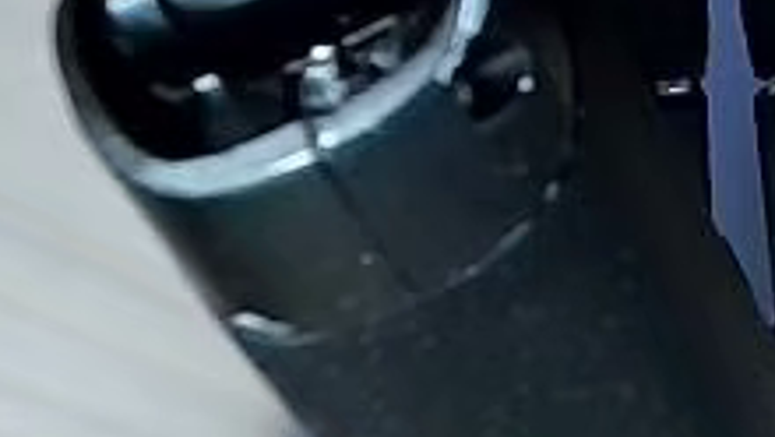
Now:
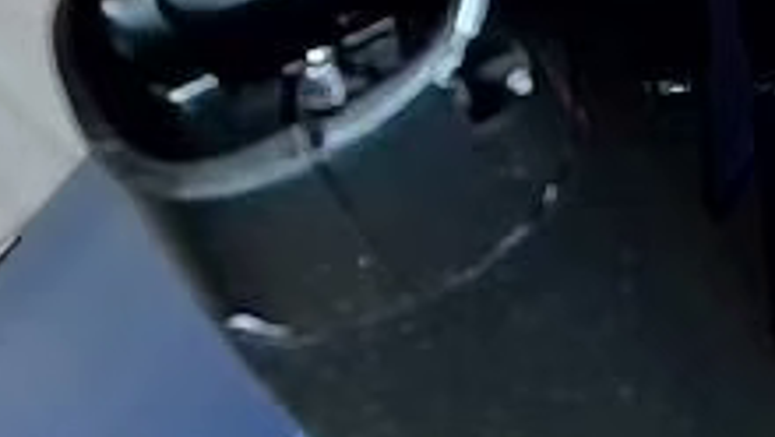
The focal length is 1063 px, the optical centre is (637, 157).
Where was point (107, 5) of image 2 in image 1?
on the gripper
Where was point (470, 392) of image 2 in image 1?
on the gripper
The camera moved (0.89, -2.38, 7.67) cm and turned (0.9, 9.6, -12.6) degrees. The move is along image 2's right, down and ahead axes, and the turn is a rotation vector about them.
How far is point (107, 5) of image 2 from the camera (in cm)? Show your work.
Match in image 1: it moves with the camera, so can't triangulate
Estimated depth ≈ 5.8 cm
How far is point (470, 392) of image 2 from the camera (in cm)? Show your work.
Match in image 1: it moves with the camera, so can't triangulate
Estimated depth ≈ 5.6 cm
